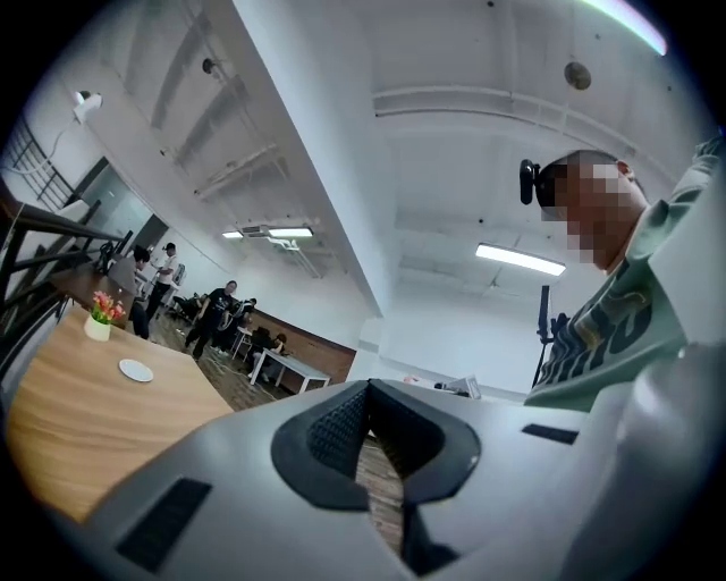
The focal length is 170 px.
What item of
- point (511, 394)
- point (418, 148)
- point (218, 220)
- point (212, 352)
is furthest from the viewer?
point (218, 220)

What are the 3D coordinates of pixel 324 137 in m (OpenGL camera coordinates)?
(-0.287, 1.099, -0.944)

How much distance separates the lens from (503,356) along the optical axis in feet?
7.885

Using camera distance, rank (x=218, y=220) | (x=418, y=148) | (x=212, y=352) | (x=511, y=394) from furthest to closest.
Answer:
(x=218, y=220) > (x=212, y=352) > (x=511, y=394) > (x=418, y=148)

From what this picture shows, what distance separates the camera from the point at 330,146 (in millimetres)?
1022

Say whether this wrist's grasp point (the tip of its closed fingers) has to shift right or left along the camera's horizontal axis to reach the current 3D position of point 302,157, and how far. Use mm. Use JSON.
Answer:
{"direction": "left", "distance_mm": 411}

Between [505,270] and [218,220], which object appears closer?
[505,270]

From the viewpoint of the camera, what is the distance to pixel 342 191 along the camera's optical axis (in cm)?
128.1

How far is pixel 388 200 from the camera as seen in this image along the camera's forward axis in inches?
85.01

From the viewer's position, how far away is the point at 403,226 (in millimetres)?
2504

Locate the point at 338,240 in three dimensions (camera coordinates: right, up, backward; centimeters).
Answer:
(-25.5, 50.0, -155.8)

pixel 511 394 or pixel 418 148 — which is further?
pixel 511 394

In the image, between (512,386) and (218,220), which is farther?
(218,220)

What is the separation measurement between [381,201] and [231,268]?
6237 millimetres

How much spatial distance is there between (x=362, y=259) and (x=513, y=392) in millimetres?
3290

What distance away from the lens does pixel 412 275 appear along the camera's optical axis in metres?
3.332

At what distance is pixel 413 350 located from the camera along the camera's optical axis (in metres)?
2.904

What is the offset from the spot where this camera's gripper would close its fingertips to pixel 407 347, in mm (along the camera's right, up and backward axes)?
(750, -937, -2834)

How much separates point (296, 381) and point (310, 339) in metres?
0.969

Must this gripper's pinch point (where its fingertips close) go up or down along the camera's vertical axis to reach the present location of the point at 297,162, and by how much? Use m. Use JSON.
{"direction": "up", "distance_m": 0.914}

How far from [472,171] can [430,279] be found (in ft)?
6.696

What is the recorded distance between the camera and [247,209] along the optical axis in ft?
12.015

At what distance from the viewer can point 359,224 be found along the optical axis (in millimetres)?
1648

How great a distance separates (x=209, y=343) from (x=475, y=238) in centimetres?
598.8

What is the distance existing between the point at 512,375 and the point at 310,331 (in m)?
4.044

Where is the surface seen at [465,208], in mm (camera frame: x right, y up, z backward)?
(1388, 1179, -2031)

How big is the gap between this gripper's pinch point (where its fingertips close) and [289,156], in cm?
132.3
